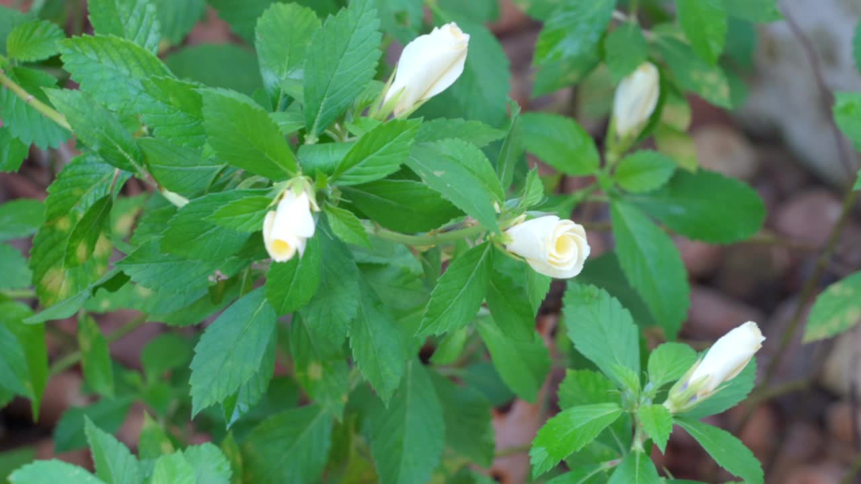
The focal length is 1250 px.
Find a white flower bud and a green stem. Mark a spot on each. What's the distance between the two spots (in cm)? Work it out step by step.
White flower bud: at (428, 66), depth ≈ 37.5 cm
Green stem: at (428, 236), depth ≈ 39.8 cm
Difference in the image plane ≈ 5.1 cm
Depth difference = 39.8 - 37.5 = 2.3 cm
Straight-line distance = sqrt(difference in the image plane^2 + depth difference^2) = sqrt(5.1^2 + 2.3^2) = 5.6 cm
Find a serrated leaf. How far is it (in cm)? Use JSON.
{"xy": [707, 208], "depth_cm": 54.7}
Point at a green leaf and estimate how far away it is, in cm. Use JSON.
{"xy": [652, 265], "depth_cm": 52.3}
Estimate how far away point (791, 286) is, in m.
0.717
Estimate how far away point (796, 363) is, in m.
0.685
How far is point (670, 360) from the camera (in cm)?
41.6
